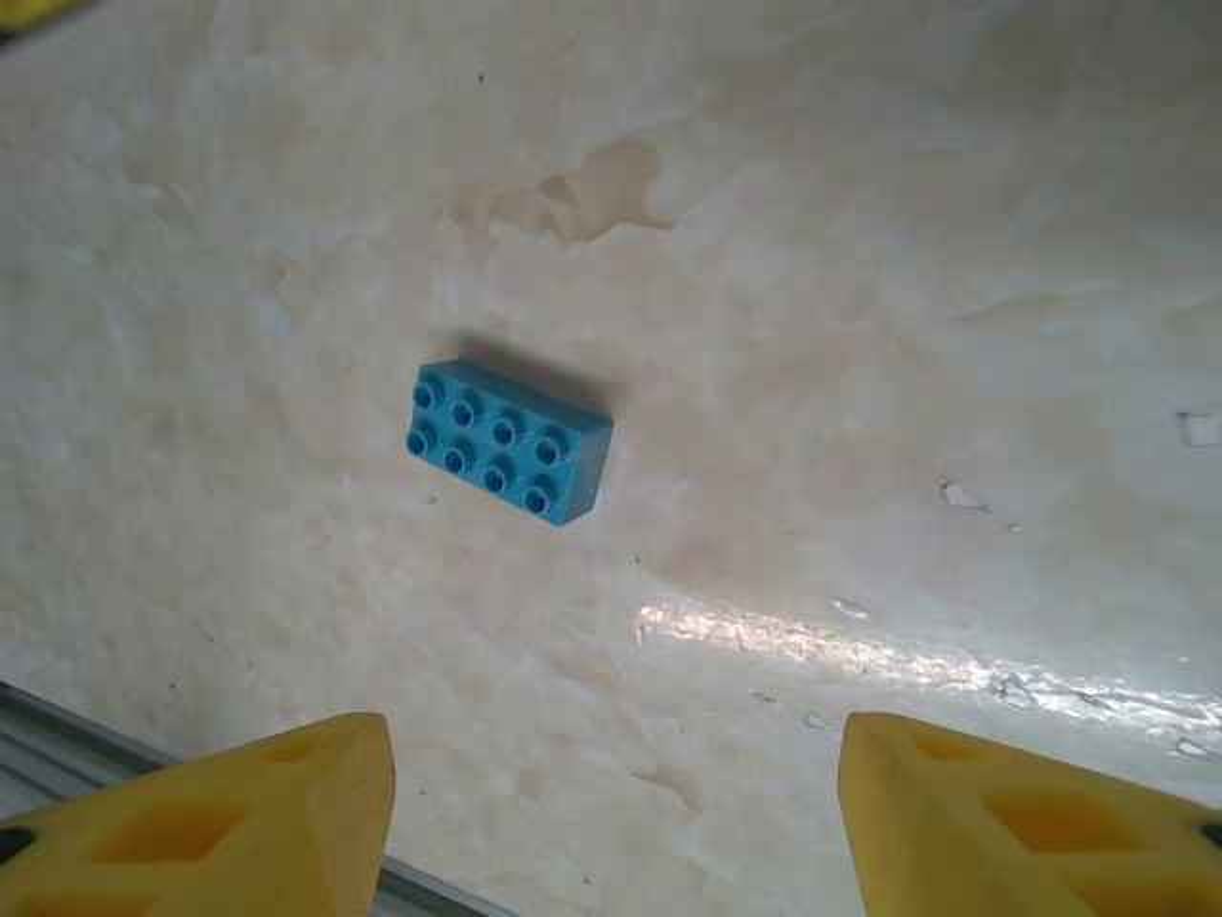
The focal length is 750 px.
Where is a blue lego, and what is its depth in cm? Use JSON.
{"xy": [520, 444], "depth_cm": 22.9}
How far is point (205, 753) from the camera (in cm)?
40.4
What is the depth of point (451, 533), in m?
0.28
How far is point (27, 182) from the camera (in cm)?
36.3
